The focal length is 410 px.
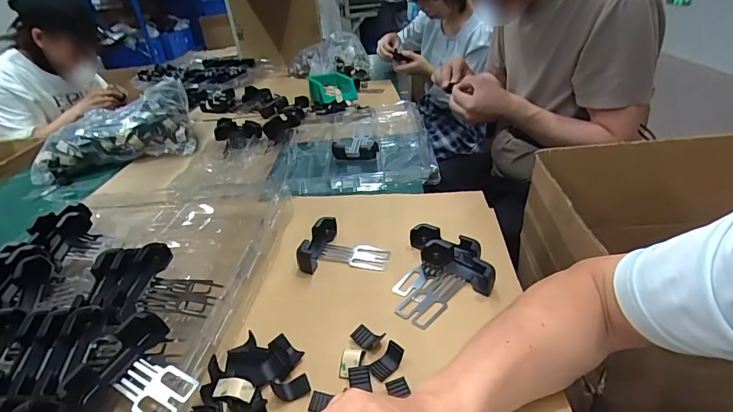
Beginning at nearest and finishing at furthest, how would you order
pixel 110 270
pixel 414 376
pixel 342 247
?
1. pixel 414 376
2. pixel 110 270
3. pixel 342 247

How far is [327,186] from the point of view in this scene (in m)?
0.75

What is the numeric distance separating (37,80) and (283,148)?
0.95 metres

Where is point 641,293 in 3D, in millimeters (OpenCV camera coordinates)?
(218, 69, 326)

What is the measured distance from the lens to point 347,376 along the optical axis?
40.1 cm

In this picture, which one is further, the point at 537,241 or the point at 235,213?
the point at 537,241

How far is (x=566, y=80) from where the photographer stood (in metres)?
0.83

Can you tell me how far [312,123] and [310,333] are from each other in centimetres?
69.4

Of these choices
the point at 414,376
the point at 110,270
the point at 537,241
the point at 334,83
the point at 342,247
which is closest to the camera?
the point at 414,376

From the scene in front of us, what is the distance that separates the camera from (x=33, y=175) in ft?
2.93

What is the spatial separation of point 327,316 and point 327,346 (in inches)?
1.73

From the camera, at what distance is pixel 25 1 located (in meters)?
1.16

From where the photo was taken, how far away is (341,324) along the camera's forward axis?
461 mm

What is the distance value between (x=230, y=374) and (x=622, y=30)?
0.81m

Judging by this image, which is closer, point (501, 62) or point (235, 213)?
point (235, 213)

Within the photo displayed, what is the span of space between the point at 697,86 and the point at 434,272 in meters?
0.63

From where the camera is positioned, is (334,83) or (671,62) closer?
(671,62)

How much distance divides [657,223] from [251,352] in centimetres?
84.5

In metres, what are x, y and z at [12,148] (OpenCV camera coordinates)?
(-0.999, -0.164, 1.158)

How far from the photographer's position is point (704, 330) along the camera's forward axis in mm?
287

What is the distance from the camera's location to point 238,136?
3.232 feet

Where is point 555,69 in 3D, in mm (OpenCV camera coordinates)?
(385, -279, 834)

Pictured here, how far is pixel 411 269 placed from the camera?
0.54 metres
